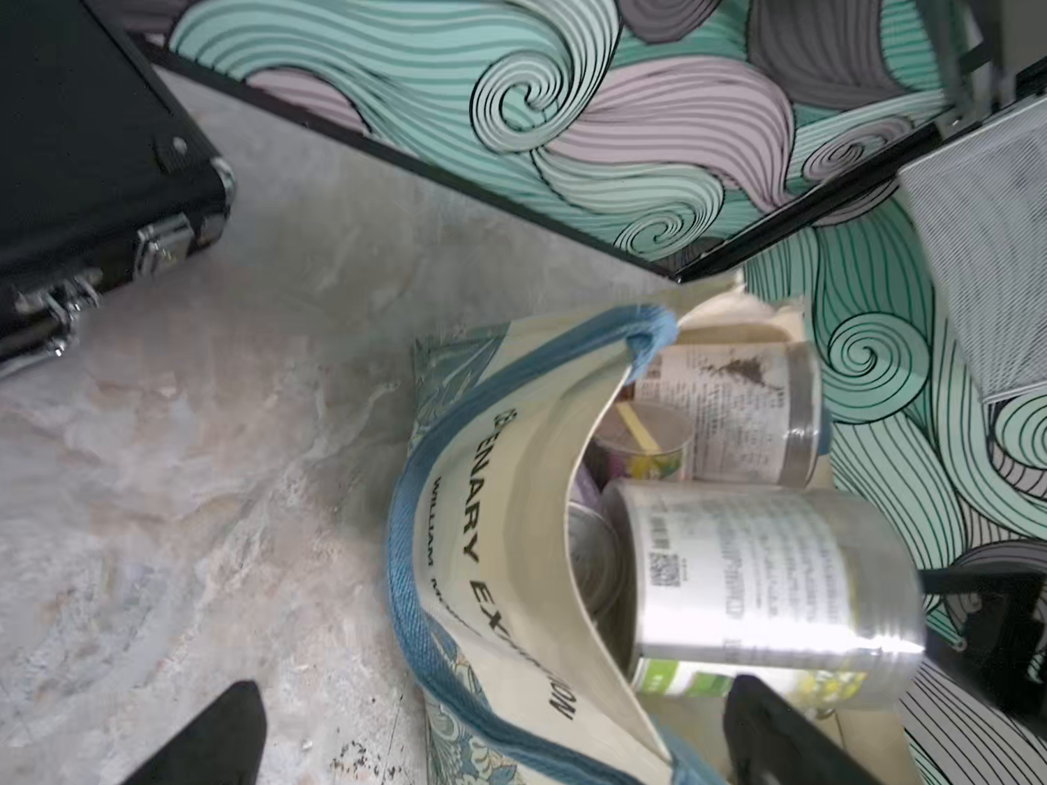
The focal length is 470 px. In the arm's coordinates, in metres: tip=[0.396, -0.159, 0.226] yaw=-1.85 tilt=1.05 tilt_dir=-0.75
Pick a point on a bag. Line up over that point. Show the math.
Bag: pixel (551, 756)
Going straight down, the gripper lands at: (242, 667)
Error right in the image: about 0.077 m
Error up in the image: about -0.027 m
Image right, in the arm's axes = (cos(yaw), sin(yaw)) = (cos(-1.85), sin(-1.85)) = (-0.276, -0.961)
Image up, in the arm's axes = (-sin(yaw), cos(yaw)) = (0.961, -0.276)
Move = error right * image right + error up * image up = 0.077 * (-0.276, -0.961) + (-0.027) * (0.961, -0.276) = (-0.047, -0.067) m
Target = tip + move = (0.396, -0.159) + (-0.047, -0.067) = (0.349, -0.226) m
Distance to move = sqrt((-0.047)^2 + (-0.067)^2) = 0.082 m
Already lined up (within 0.02 m)? 0.082 >= 0.02, so no
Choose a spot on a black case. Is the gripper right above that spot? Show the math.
Black case: pixel (30, 178)
Going straight down, the gripper lands at: (242, 667)
Error right in the image: about -0.133 m
Error up in the image: about 0.179 m
Image right, in the arm's axes = (cos(yaw), sin(yaw)) = (cos(-1.85), sin(-1.85)) = (-0.276, -0.961)
Image up, in the arm's axes = (-sin(yaw), cos(yaw)) = (0.961, -0.276)
Move = error right * image right + error up * image up = -0.133 * (-0.276, -0.961) + 0.179 * (0.961, -0.276) = (0.209, 0.078) m
Target = tip + move = (0.396, -0.159) + (0.209, 0.078) = (0.605, -0.081) m
Distance to move = sqrt(0.209^2 + 0.078^2) = 0.223 m
Lined up (within 0.02 m)? 0.223 >= 0.02, so no
